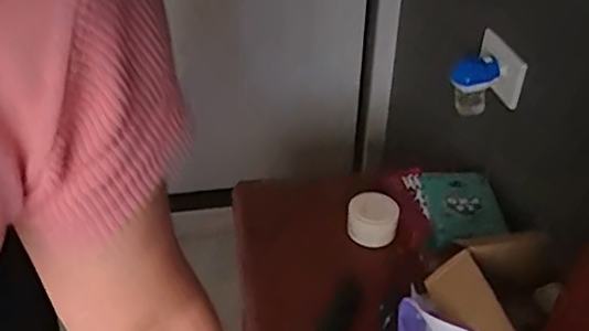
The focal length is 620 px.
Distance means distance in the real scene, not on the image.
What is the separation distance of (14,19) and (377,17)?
1403 mm

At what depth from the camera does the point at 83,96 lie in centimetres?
22.6

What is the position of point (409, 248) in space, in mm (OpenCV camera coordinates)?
(174, 126, 932)

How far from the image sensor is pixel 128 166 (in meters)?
0.26

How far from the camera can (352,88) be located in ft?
5.49

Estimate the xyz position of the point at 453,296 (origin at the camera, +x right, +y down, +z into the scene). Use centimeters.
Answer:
(19.3, 15.8, 74.8)

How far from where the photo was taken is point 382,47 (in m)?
1.53

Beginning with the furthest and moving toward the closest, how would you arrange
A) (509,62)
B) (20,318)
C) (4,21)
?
(509,62), (20,318), (4,21)

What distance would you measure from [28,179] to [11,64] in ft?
0.18

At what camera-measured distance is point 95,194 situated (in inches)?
10.24

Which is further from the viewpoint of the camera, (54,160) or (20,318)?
(20,318)

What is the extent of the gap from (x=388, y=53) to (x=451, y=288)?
0.88 meters

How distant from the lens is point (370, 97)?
5.287 feet

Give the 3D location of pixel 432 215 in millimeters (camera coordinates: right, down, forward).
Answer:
(213, 77, 947)

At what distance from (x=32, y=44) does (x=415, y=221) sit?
81.0 centimetres

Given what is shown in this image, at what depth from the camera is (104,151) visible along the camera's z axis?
243mm

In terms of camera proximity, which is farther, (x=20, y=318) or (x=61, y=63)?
(x=20, y=318)

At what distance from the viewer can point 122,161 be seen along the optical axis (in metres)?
0.25

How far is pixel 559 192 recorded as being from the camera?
1.06 meters

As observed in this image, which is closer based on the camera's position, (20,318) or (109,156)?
(109,156)

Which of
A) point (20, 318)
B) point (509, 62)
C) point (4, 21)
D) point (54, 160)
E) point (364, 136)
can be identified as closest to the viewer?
point (4, 21)

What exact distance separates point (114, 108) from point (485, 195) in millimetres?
820

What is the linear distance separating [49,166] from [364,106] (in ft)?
4.76
